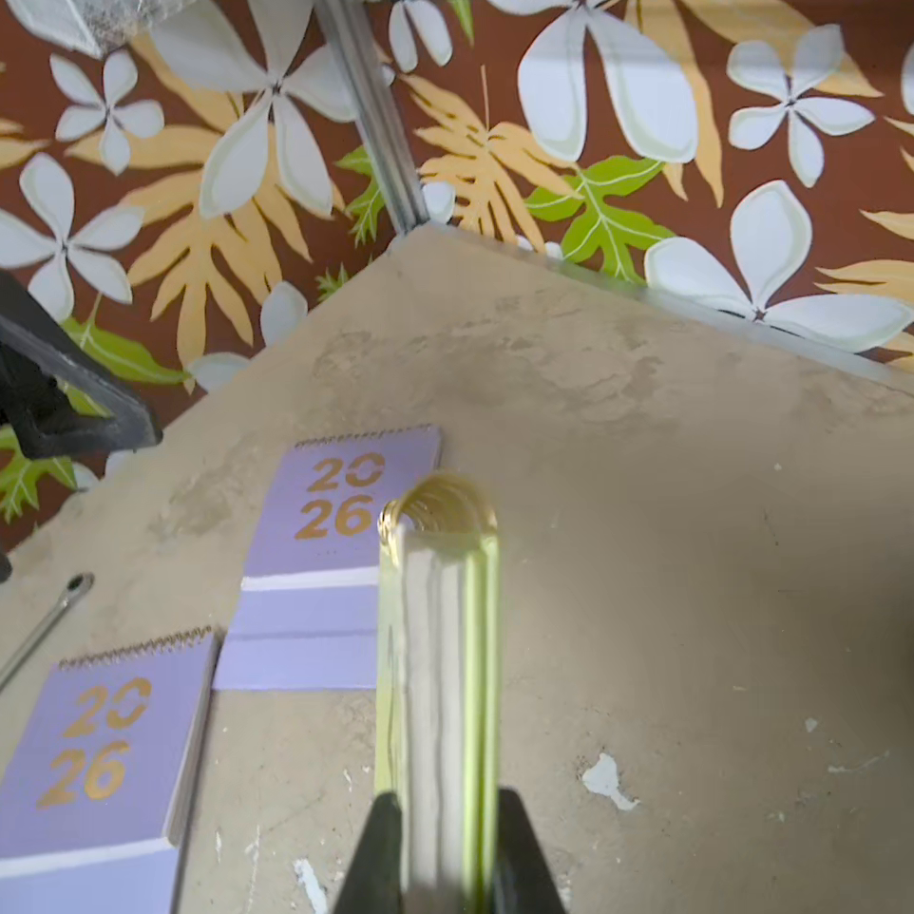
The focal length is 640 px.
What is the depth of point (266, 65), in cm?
69.0
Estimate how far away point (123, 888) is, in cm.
39.5
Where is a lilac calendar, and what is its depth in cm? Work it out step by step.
Pixel: (302, 629)
Edges: (291, 689), (364, 434)
Size in pixels = sqrt((364 - 291)^2 + (689 - 434)^2) = 265 px
True size ≈ 21.1 cm
Depth = focal length * true size / size in pixels = 640 * 21.1 / 265 = 51.0 cm
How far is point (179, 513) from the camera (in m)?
0.612
